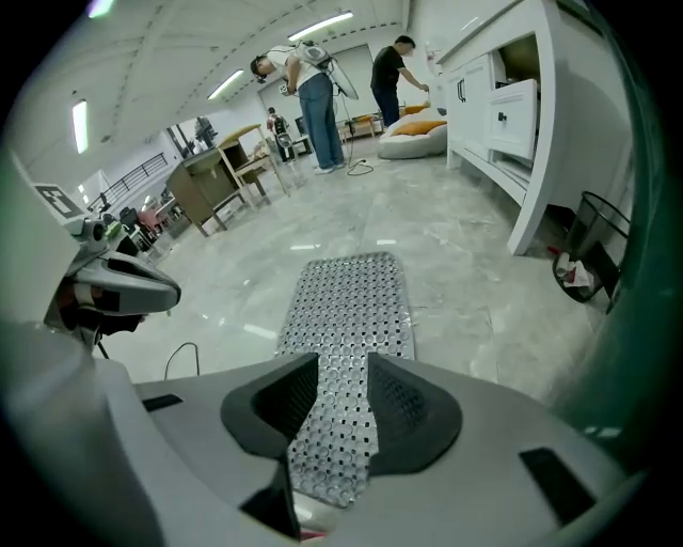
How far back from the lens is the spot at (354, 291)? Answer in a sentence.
From the viewpoint of this photo, the spot at (354, 291) is 47.5 cm away.

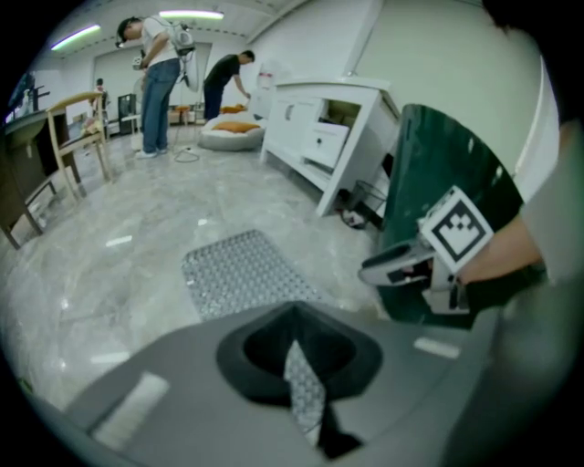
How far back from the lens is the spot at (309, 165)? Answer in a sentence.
From the viewpoint of this photo, the spot at (309, 165) is 85.2 cm away.

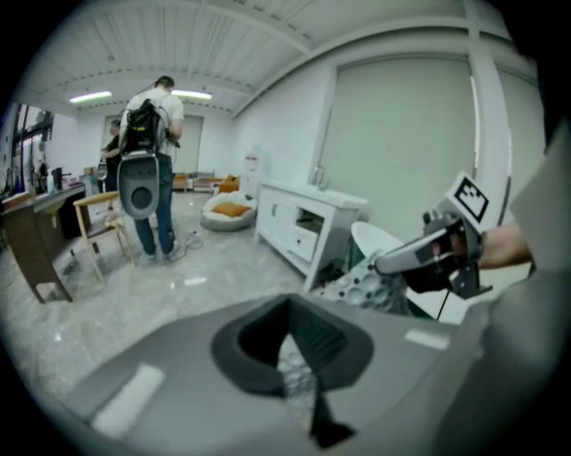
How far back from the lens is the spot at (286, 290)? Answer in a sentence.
From the viewpoint of this photo, the spot at (286, 290) is 105.1 cm away.

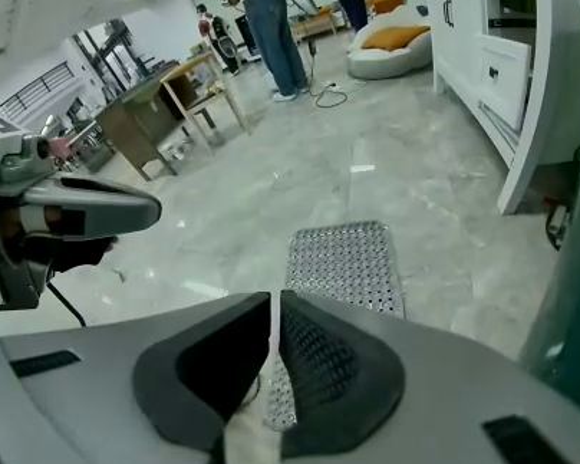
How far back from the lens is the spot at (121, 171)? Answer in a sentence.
From the viewpoint of this photo, the spot at (121, 171) is 237.3 cm away.

